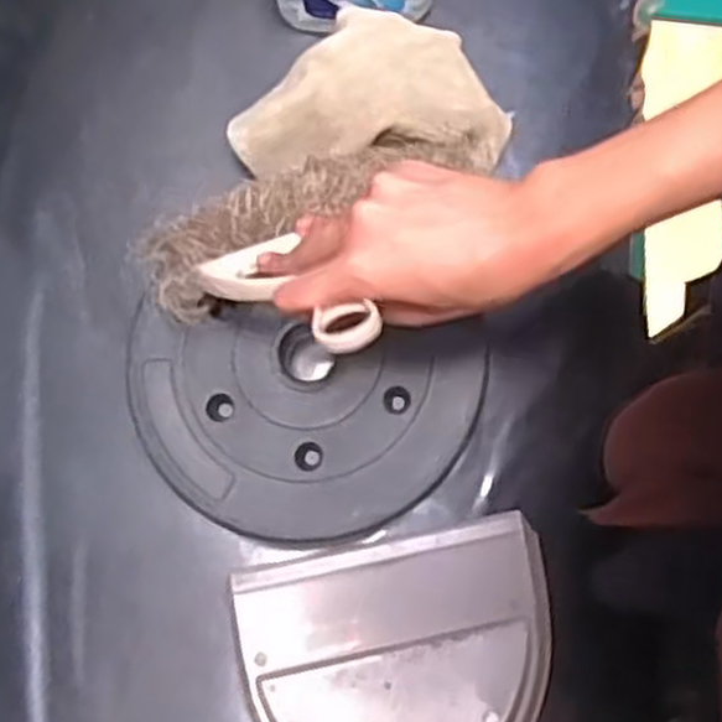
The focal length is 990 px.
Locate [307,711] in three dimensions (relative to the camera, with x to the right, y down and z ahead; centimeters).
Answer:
(-2.5, 17.3, 54.0)

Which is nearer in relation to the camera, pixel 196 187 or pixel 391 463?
pixel 391 463

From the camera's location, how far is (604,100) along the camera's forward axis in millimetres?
604

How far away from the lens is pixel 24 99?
61.3cm

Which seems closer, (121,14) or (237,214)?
(237,214)

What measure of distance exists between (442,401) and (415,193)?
15.3 centimetres

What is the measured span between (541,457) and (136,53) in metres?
0.341

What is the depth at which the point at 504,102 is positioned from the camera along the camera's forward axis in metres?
0.595

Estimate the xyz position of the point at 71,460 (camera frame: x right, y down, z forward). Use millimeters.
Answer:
(-157, 51, 573)

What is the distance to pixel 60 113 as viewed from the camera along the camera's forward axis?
1.970ft

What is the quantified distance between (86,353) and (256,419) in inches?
4.88

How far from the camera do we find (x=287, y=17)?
23.06 inches

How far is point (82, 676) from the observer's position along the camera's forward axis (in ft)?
1.823

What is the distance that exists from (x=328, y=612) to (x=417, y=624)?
0.156 feet

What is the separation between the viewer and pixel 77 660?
1.828ft

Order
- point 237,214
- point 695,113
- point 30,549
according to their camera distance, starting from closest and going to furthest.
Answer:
point 695,113, point 237,214, point 30,549

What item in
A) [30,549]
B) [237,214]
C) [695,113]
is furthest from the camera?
[30,549]

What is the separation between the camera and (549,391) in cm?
57.4

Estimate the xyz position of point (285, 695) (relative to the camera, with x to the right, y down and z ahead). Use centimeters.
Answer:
(-3.6, 16.5, 54.1)

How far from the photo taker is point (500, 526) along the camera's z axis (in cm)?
55.9

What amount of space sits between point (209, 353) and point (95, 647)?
161 mm

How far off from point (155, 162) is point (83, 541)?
0.214 meters

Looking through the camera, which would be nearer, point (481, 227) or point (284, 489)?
point (481, 227)
